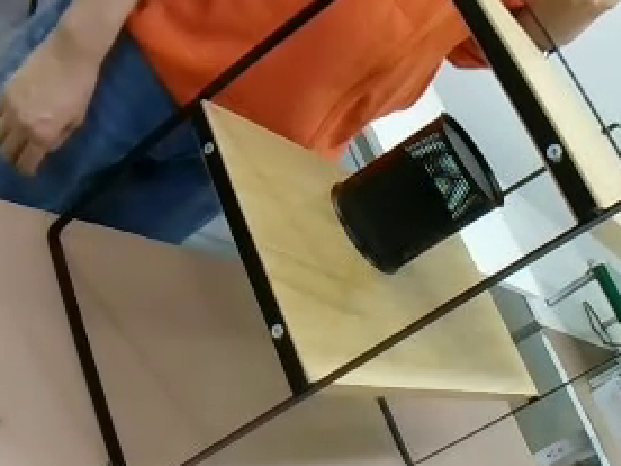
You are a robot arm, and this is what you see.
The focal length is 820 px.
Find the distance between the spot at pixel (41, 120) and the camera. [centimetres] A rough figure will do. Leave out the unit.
66
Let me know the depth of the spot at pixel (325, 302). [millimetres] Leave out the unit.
488
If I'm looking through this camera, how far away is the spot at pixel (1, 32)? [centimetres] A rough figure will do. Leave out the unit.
180
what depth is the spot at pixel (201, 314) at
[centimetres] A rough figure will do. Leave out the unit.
71
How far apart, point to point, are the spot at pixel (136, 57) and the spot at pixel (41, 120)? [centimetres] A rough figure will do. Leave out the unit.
10
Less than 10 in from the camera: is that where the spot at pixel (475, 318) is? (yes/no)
No.
